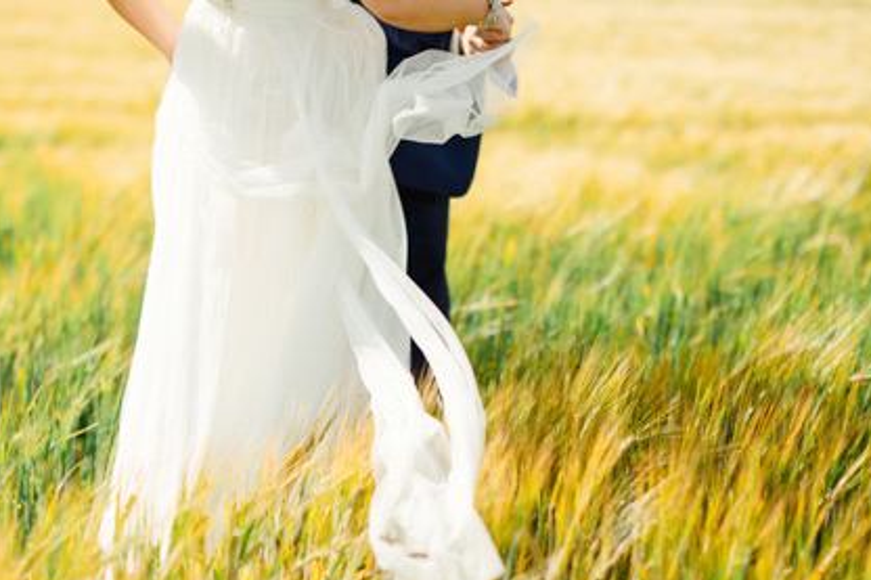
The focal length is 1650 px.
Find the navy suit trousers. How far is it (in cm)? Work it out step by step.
Location: (426, 254)
Endpoints: (423, 191), (428, 371)
Apparent span = sqrt((428 - 423)^2 + (371 - 191)^2) = 180 px
Real span ≈ 33.0 cm
Distance from the camera = focal length * real span / apparent span = 1650 * 33.0 / 180 = 302.5 cm
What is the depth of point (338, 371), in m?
2.871
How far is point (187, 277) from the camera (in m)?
2.833
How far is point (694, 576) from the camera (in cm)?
228.6
